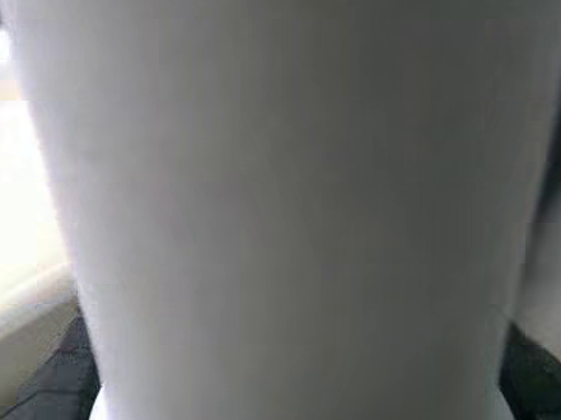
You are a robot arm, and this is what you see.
Prompt: Where along the depth axis is the spot at 519,367, counting from the camera, in inches? No need to be exact. Leave out the unit.
Response: 3

Prompt: I'm trying to tell which is farther from the camera, the spot at 560,388 or the spot at 431,218.
Response: spot at 560,388

Prompt: From where the camera stands, is the spot at 213,52 or the spot at 66,404 closer?
Response: spot at 213,52

Prompt: Distance between the spot at 431,218 and the spot at 177,96 please
Use inches. No need to be exact. Leave out the unit.
Response: 1

